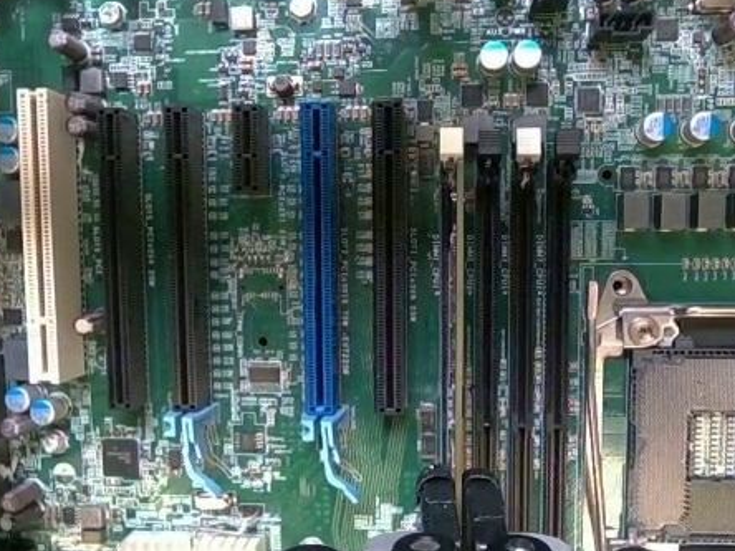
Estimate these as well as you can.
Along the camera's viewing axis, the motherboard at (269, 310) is 201 mm out.
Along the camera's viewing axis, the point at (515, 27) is 189 mm out.
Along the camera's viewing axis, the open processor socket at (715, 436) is 184 mm out.
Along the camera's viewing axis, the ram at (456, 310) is 186 mm out.
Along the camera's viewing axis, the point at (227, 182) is 201 mm out.
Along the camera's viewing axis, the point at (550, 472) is 190 mm out.
